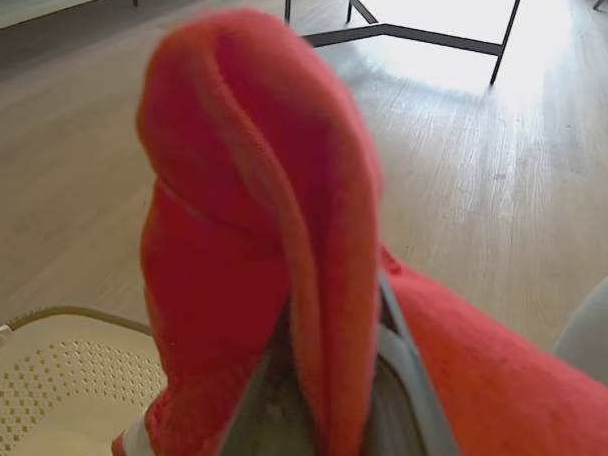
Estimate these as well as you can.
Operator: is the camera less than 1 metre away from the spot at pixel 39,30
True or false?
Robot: false
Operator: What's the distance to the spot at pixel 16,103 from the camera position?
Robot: 1.25 metres
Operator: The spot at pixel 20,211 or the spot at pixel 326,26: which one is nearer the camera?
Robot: the spot at pixel 20,211
